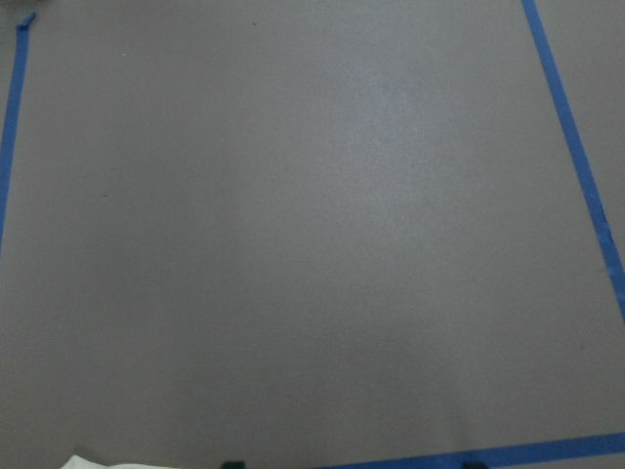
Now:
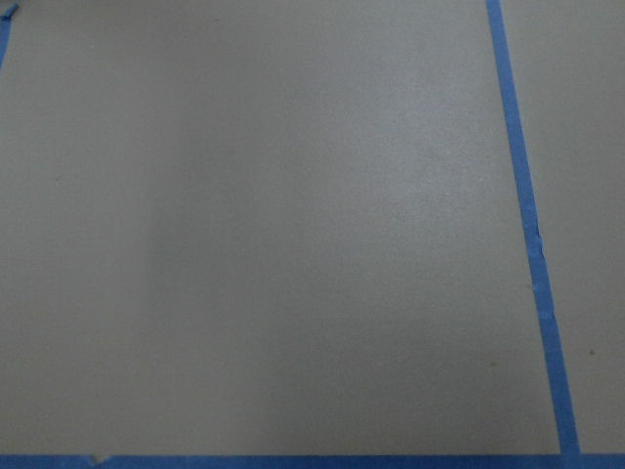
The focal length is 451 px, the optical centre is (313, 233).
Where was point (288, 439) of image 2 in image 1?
[393, 441]
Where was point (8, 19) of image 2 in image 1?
[25, 28]
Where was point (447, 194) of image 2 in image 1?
[513, 187]
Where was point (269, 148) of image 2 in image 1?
[328, 150]
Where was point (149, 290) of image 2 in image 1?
[225, 303]
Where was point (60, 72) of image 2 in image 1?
[92, 82]
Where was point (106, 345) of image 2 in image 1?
[186, 363]
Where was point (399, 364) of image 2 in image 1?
[492, 357]
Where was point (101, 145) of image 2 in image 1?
[149, 156]
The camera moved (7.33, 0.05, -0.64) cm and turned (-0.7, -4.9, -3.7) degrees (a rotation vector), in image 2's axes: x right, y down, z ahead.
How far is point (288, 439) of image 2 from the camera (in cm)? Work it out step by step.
Match in image 1: (393, 441)
Lens distortion: small
Without the rotation = (393, 441) rotated by (0.7, 4.9, 3.7) degrees = (419, 444)
Disparity in x = 419 - 288 = 131 px
Pixels from centre = 419 - 313 = 106 px
Depth = (focal length * move right - pixels from centre * move ahead) / disparity = (451 * 7.33 - 106 * (-0.64)) / 131 = (3305.83 - (-67.84)) / 131 = 3373.67 / 131 = 25.8 cm
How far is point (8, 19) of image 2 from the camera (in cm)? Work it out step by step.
Match in image 1: (25, 28)
Lens distortion: small
Without the rotation = (25, 28) rotated by (0.7, 4.9, 3.7) degrees = (88, 15)
Disparity in x = 88 - 8 = 80 px
Pixels from centre = 88 - 313 = -225 px
Depth = (focal length * move right - pixels from centre * move ahead) / disparity = (451 * 7.33 - (-225) * (-0.64)) / 80 = (3305.83 - 144) / 80 = 3161.83 / 80 = 39.5 cm
